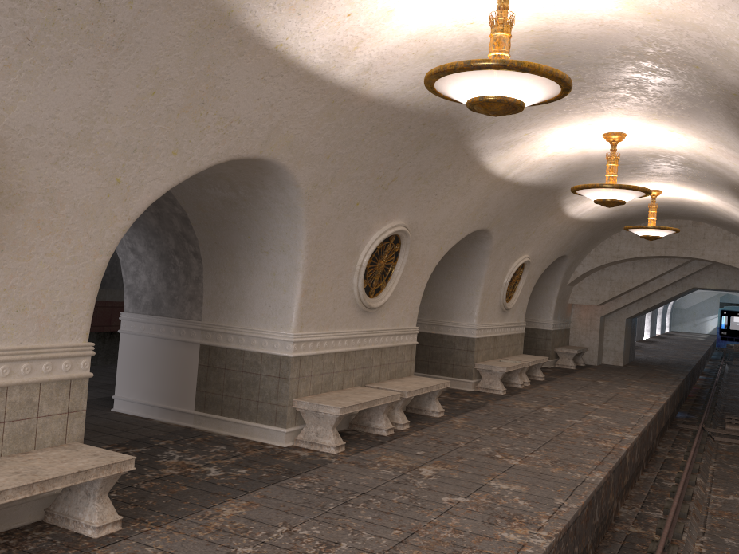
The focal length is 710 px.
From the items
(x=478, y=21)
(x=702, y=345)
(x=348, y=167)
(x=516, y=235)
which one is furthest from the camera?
(x=702, y=345)

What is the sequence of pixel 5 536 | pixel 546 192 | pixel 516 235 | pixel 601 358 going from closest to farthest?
pixel 5 536, pixel 546 192, pixel 516 235, pixel 601 358

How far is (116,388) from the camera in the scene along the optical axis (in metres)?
8.89

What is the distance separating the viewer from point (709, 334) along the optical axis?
50948mm

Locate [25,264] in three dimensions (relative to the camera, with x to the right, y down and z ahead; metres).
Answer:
(-2.28, -0.09, 4.73)

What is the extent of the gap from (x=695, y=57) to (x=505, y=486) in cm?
413

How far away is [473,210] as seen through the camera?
34.5 ft

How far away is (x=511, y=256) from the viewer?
13.5 m

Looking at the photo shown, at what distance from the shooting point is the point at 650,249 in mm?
17789

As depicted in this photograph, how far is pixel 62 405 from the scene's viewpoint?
5.14m

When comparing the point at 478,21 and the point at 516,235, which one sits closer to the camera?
the point at 478,21

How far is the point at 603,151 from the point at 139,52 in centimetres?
742

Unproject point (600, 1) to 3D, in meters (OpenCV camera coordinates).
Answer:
(1.65, -1.96, 4.98)

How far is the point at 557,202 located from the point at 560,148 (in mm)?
3186

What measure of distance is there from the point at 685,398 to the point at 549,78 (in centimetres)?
1960

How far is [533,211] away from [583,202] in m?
1.63

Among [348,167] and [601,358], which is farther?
[601,358]

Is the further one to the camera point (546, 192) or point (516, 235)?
point (516, 235)

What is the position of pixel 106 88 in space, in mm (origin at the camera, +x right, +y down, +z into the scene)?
(-1684, -1210, 4541)

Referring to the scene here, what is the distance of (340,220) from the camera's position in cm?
781

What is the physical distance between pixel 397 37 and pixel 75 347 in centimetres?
341

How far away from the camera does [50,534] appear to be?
188 inches

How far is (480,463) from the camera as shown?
24.9ft
